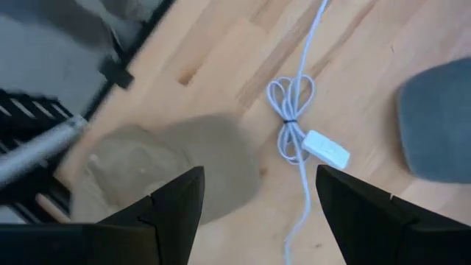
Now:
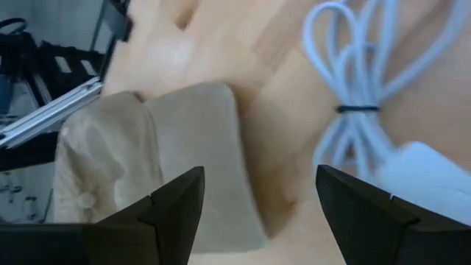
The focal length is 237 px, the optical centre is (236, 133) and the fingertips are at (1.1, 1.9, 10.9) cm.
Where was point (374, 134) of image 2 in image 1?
[298, 129]
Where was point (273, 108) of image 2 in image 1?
[248, 126]
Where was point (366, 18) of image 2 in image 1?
[289, 89]
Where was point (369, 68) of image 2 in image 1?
[293, 105]
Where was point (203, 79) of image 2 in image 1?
[199, 115]
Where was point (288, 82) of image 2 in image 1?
[256, 113]
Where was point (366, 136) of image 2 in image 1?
[296, 130]
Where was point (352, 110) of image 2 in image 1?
[289, 122]
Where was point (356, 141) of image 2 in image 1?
[292, 133]
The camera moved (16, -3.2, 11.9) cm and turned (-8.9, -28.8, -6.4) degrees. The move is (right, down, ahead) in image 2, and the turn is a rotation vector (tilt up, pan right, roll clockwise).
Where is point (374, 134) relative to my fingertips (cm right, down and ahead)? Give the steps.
Same point in image 1: (298, 129)
Lens distortion: small
Corrected for the turn = (298, 129) rotated by (8.9, 28.8, 6.4) degrees = (466, 101)
Shift in x = 466 - 374 = 92 px
Pixels from centre = 466 - 236 = 230 px
Depth = (focal length * move right - pixels from centre * move ahead) / shift = (237 * 16 - 230 * 11.9) / 92 = (3792 - 2737) / 92 = 1055 / 92 = 11.5 cm
Right of the camera = (x - centre x) * depth / focal length = (374 - 236) * 11.5 / 237 = 6.7 cm
Down from the camera = (y - centre y) * depth / focal length = (134 - 133) * 11.5 / 237 = 0.0 cm
Offset = (right, down, depth) - fingertips = (6.7, 0.0, 11.5) - (1.1, 1.9, 10.9) = (5.6, -1.9, 0.6) cm
Is that point where the fingertips would close? no
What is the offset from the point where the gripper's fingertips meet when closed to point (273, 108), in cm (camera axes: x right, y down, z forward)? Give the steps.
Same point in image 1: (248, 126)
Lens distortion: small
Corrected for the turn = (248, 126) rotated by (8.9, 28.8, 6.4) degrees = (387, 93)
Shift in x = 387 - 273 = 114 px
Pixels from centre = 387 - 236 = 151 px
Depth = (focal length * move right - pixels from centre * move ahead) / shift = (237 * 16 - 151 * 11.9) / 114 = (3792 - 1796.9) / 114 = 1995.1 / 114 = 17.5 cm
Right of the camera = (x - centre x) * depth / focal length = (273 - 236) * 17.5 / 237 = 2.7 cm
Down from the camera = (y - centre y) * depth / focal length = (108 - 133) * 17.5 / 237 = -1.8 cm
Offset = (right, down, depth) - fingertips = (2.7, -1.8, 17.5) - (1.1, 1.9, 10.9) = (1.6, -3.7, 6.6) cm
Is that point where the fingertips would close? no
